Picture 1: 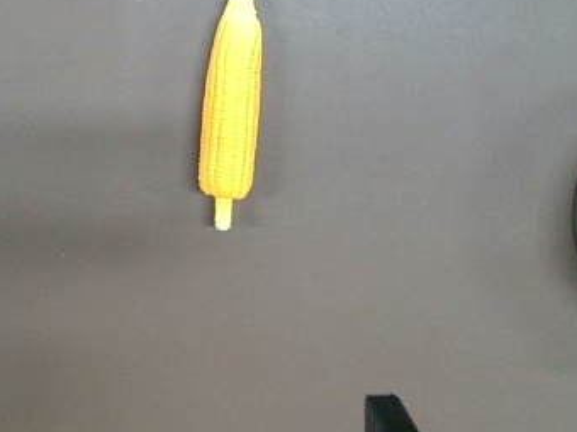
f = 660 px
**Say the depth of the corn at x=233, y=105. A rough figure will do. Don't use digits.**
Fifty-three centimetres

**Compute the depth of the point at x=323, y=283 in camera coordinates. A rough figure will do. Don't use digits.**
Sixty-two centimetres

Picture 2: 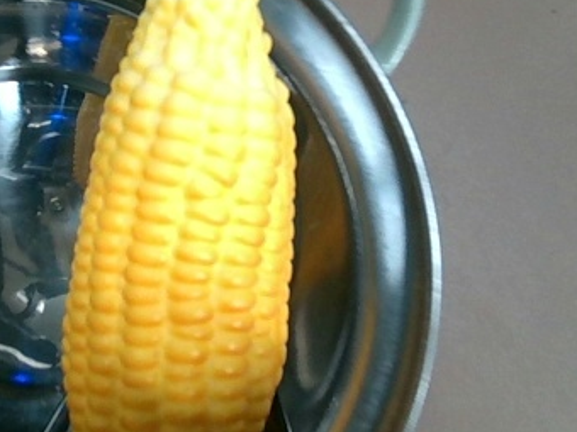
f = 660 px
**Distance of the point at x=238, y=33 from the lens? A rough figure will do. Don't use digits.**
Twelve centimetres

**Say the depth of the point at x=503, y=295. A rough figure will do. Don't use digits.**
Thirty-six centimetres

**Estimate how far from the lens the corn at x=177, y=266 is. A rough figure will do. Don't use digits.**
Twelve centimetres

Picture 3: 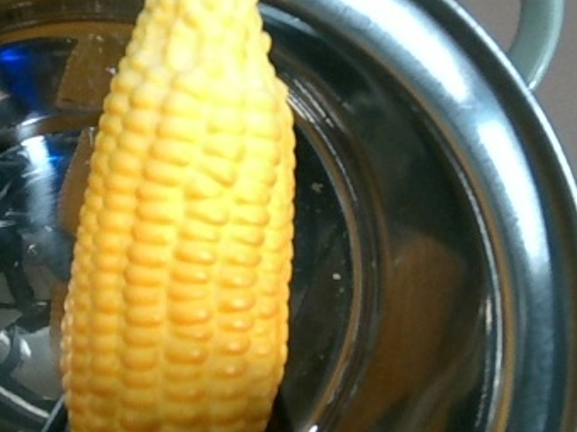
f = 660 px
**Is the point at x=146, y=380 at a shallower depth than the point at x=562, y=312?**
Yes

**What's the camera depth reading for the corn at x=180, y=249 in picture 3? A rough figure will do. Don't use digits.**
Twelve centimetres

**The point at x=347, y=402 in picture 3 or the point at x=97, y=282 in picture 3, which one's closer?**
The point at x=97, y=282 in picture 3

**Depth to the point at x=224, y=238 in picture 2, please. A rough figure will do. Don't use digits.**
Twelve centimetres

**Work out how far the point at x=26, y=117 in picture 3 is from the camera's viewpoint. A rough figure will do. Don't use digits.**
Twenty-two centimetres

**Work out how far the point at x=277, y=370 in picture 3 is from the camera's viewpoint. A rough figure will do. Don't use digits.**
Thirteen centimetres

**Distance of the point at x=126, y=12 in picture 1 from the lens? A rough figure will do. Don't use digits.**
Fifty-four centimetres

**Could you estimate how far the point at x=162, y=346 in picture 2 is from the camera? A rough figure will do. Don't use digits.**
Twelve centimetres

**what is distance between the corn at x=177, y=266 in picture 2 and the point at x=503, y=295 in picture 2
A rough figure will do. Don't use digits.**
Twenty-eight centimetres

